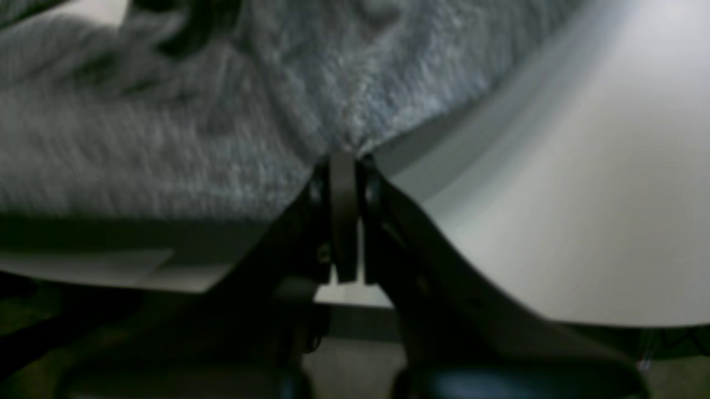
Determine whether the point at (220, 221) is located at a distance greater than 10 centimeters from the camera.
Yes
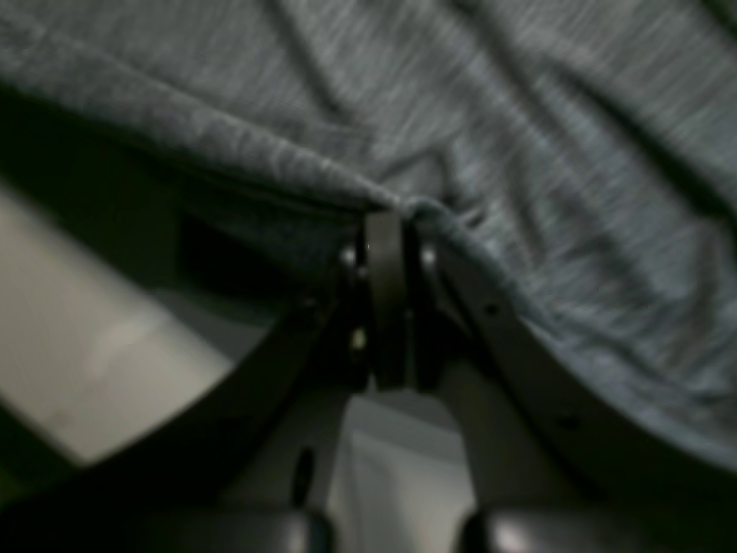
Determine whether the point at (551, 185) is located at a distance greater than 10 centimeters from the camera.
Yes
